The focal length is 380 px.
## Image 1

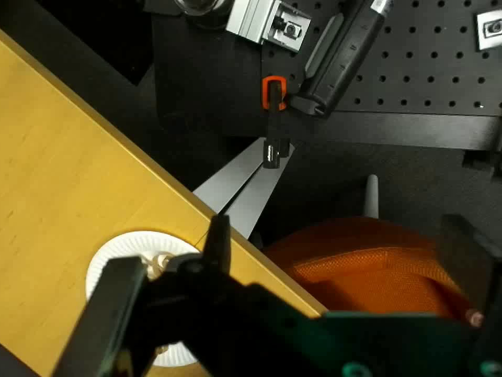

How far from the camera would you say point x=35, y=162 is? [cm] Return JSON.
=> {"value_cm": 57.3}
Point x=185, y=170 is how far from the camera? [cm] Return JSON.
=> {"value_cm": 138.7}
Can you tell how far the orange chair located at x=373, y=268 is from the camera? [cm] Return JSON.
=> {"value_cm": 60.0}
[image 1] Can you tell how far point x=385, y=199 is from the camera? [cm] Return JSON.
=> {"value_cm": 122.5}
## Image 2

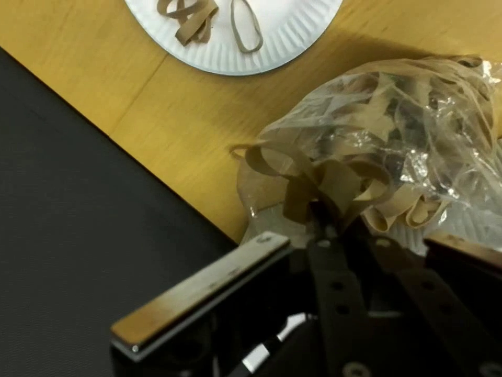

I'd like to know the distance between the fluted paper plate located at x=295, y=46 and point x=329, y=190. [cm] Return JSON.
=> {"value_cm": 26.2}
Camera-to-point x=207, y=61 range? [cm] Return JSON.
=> {"value_cm": 40.6}
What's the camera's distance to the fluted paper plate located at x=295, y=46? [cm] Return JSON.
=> {"value_cm": 37.3}
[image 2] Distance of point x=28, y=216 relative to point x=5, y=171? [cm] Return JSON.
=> {"value_cm": 6.1}
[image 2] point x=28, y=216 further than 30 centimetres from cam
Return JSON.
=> {"value": true}
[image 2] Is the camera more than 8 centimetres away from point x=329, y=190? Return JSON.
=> {"value": true}
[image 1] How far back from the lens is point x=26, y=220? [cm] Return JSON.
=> {"value_cm": 60.7}
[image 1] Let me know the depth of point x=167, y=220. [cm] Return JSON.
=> {"value_cm": 54.9}
